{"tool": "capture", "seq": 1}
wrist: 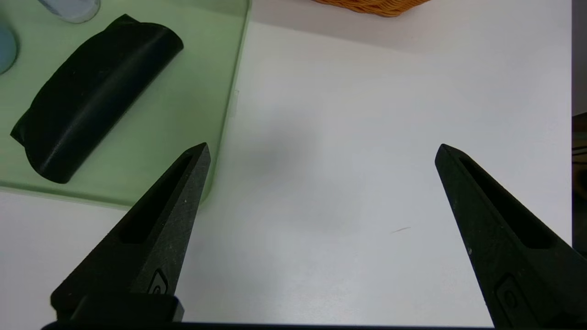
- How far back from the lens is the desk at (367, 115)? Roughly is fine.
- 13 inches
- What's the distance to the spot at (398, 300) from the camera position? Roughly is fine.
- 12 inches
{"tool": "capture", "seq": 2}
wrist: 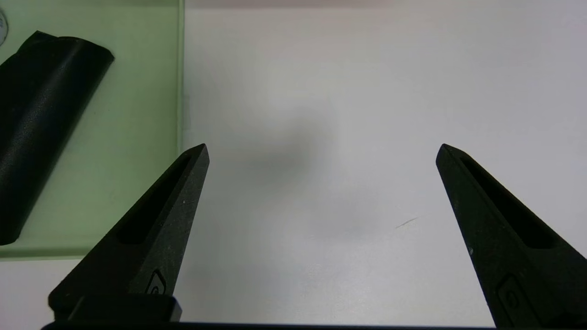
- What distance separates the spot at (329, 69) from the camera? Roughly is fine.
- 11 inches
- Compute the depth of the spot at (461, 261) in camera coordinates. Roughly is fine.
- 11 inches
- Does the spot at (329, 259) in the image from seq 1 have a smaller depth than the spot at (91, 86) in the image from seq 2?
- No
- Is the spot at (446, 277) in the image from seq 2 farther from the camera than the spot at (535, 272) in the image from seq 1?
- Yes
